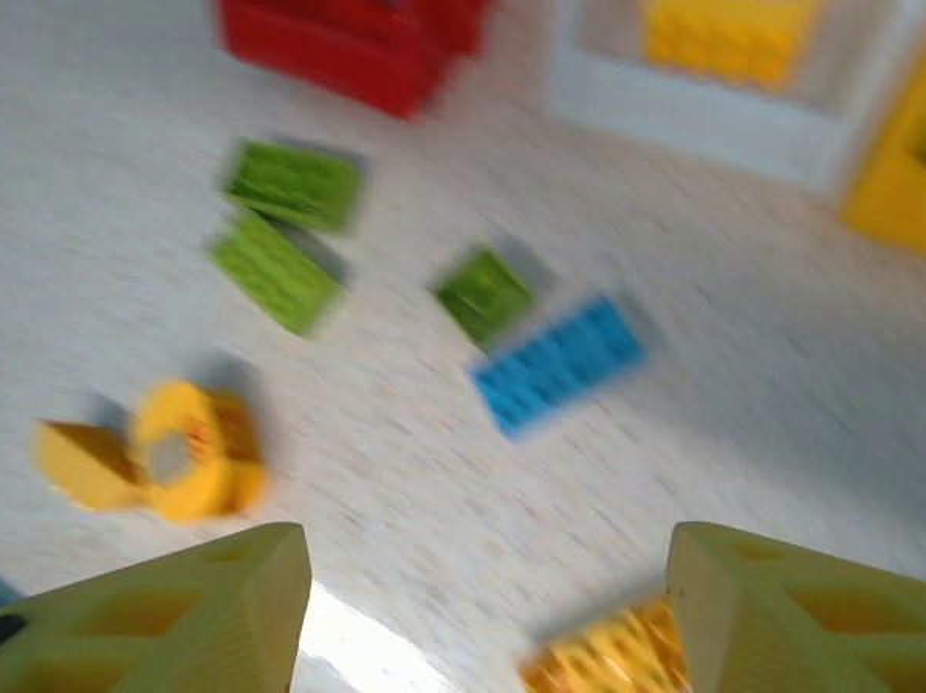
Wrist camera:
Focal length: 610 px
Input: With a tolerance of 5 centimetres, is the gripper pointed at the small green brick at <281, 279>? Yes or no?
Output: No.
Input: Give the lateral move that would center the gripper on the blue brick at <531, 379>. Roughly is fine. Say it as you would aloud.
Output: Right by two centimetres.
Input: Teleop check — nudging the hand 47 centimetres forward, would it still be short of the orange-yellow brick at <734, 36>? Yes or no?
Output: No.
